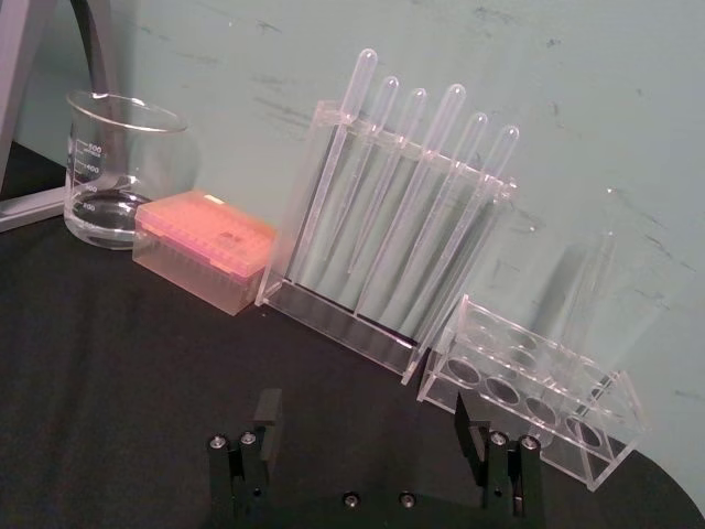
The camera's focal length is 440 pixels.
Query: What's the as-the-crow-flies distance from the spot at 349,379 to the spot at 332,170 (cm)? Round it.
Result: 18
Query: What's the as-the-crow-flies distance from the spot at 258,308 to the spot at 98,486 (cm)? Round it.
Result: 20
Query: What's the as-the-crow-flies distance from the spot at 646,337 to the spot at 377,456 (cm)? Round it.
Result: 26
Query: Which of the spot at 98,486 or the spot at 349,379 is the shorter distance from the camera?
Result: spot at 98,486
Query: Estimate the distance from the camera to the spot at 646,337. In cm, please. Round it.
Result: 37
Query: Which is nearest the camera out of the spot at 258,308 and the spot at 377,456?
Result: spot at 377,456
